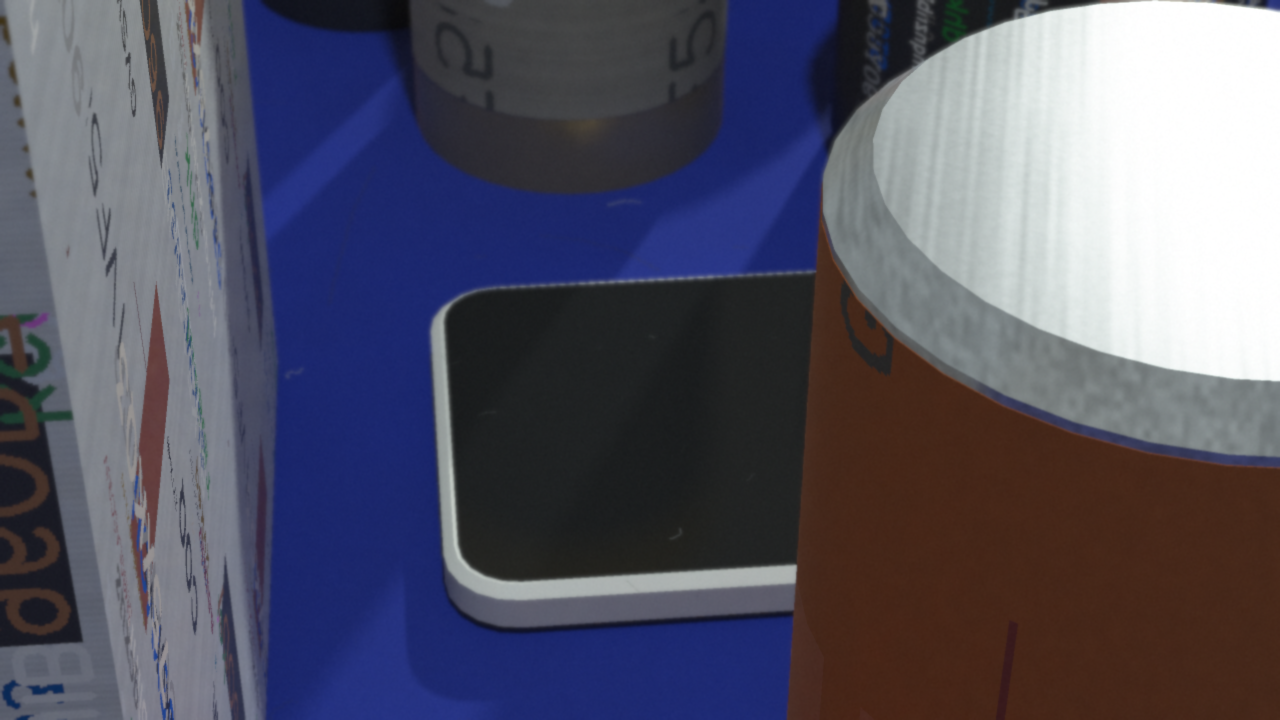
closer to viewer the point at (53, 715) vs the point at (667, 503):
the point at (53, 715)
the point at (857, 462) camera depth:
204 millimetres
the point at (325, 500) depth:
356 millimetres
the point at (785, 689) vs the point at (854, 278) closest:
the point at (854, 278)
